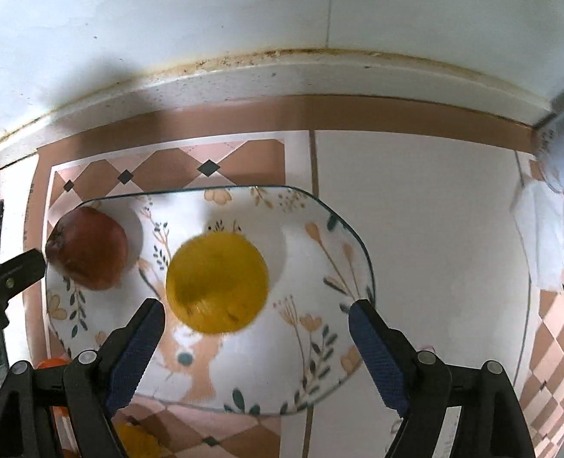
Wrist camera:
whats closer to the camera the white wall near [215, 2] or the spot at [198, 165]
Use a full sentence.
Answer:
Comparing how far the white wall near [215, 2] and the spot at [198, 165] are from the camera, the nearer is the white wall near [215, 2].
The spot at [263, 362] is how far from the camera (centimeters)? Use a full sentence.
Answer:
Along the camera's viewing axis, the spot at [263, 362] is 17.7 centimeters out.
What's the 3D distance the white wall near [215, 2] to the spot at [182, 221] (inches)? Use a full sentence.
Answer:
A string stretched from the white wall near [215, 2] to the spot at [182, 221] would measure 6.2 inches.
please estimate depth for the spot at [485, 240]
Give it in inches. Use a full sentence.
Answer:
The spot at [485, 240] has a depth from the camera of 7.3 inches.
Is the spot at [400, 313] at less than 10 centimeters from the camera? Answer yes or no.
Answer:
No
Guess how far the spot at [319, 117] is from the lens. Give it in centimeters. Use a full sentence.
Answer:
The camera is separated from the spot at [319, 117] by 20.5 centimeters.
